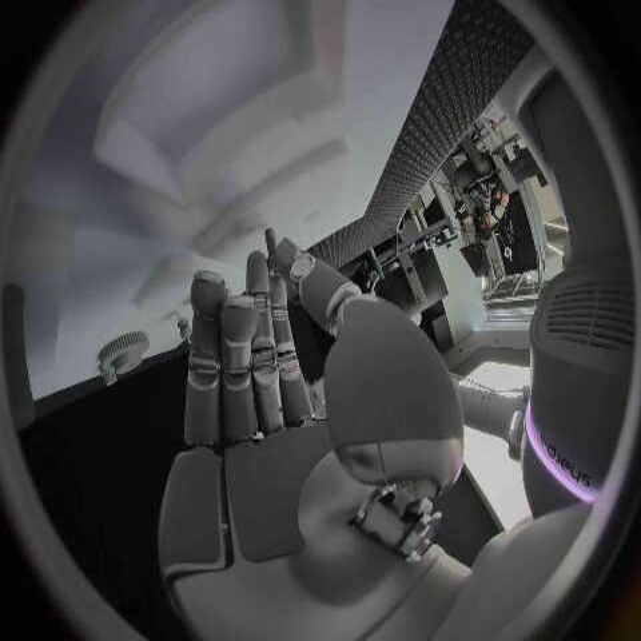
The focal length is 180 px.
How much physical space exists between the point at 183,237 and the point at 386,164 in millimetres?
176

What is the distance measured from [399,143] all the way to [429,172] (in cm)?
13.7

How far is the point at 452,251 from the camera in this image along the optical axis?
2544 millimetres

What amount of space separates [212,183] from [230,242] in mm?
50

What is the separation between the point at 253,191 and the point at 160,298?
0.108 meters

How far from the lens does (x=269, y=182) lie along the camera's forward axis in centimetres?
8.9

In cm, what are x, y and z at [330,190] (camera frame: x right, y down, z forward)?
(1.1, -8.4, 13.3)

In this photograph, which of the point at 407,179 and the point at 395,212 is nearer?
the point at 407,179

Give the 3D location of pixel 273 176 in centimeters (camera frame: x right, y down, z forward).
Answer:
(-2.5, -6.3, 8.7)

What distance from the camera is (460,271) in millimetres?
2601

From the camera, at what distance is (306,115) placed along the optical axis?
0.062m

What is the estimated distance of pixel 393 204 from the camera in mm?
272

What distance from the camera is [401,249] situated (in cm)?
104.5

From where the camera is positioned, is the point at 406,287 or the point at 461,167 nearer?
the point at 406,287

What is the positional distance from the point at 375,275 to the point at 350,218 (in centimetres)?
94.2

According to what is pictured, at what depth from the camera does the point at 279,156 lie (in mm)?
77

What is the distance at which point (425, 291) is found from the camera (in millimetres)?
1137

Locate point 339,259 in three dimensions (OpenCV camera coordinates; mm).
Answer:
(62, -130, 489)

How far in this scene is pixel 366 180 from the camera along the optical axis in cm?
15.1

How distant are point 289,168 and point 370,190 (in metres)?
0.124

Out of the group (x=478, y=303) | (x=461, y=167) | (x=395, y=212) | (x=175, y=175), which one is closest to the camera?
(x=175, y=175)

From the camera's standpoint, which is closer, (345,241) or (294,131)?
(294,131)

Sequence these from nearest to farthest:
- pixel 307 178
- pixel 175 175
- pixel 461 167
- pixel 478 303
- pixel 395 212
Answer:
pixel 175 175
pixel 307 178
pixel 395 212
pixel 461 167
pixel 478 303
